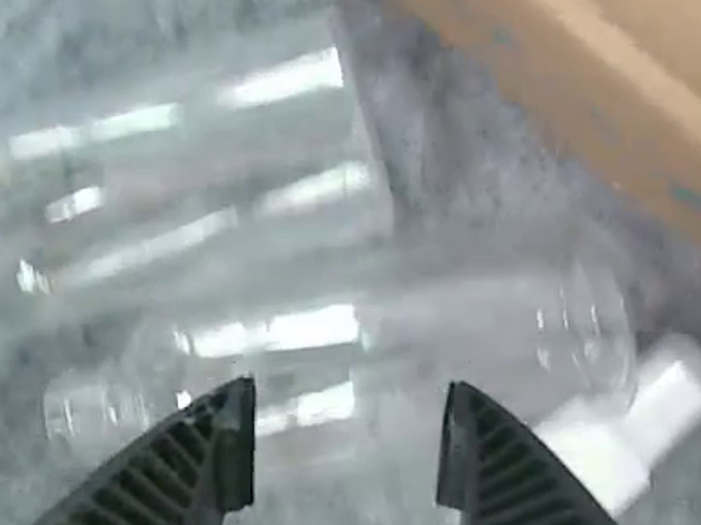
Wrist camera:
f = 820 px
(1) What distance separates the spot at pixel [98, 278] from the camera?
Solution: 19.0 centimeters.
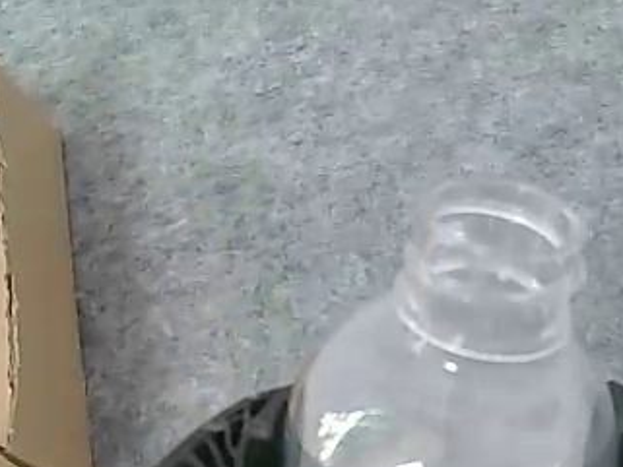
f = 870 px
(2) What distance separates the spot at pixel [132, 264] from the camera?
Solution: 34.3 centimeters.
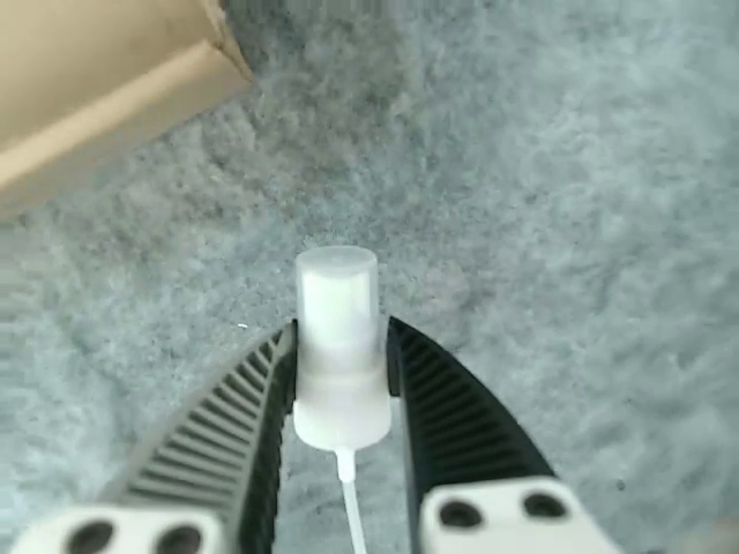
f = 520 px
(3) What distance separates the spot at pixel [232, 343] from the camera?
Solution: 17.8 centimeters.
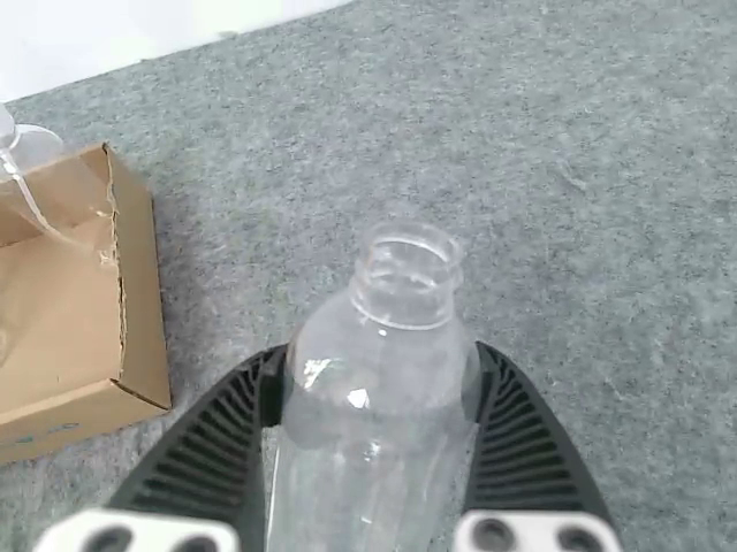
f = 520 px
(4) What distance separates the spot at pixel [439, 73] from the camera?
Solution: 39.3 centimeters.
